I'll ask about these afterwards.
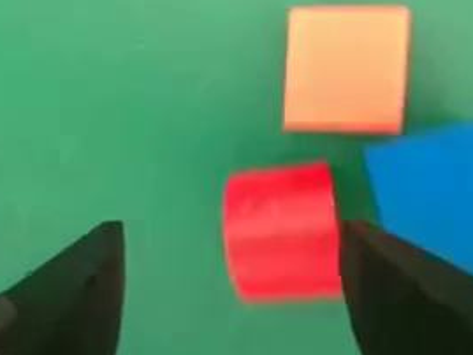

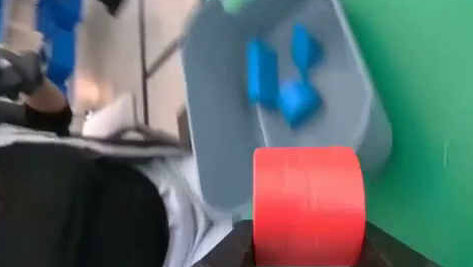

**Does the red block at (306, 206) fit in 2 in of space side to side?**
Yep

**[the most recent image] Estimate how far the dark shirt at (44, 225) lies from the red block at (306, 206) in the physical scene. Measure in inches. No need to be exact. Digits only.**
21

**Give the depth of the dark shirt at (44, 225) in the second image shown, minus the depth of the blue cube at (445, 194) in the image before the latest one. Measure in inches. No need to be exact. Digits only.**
14

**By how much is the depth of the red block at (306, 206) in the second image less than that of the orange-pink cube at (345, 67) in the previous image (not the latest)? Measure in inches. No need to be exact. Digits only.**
2

